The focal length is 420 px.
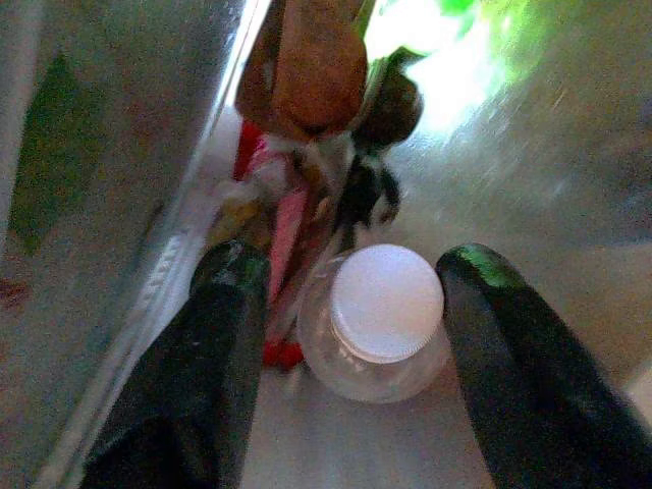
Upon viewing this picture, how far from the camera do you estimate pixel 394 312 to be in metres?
0.098

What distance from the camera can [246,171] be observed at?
1.295 feet

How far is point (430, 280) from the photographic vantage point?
10.0 cm

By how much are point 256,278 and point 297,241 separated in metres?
0.209

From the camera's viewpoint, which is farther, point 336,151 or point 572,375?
point 336,151

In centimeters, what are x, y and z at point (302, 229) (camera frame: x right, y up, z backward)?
(-1.9, 0.9, -29.8)

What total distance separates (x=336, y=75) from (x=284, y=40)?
1.49 inches

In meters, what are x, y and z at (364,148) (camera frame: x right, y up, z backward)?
(0.026, 0.071, -0.311)

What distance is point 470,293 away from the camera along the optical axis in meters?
0.087

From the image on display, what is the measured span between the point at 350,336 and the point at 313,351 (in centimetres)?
2.2

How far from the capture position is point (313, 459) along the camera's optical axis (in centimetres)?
25.6

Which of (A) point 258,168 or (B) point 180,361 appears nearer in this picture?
(B) point 180,361

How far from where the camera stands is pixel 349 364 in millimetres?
108

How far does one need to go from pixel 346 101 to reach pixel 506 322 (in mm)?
231

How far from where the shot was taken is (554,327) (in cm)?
6.7

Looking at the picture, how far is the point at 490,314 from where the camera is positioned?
0.075 m
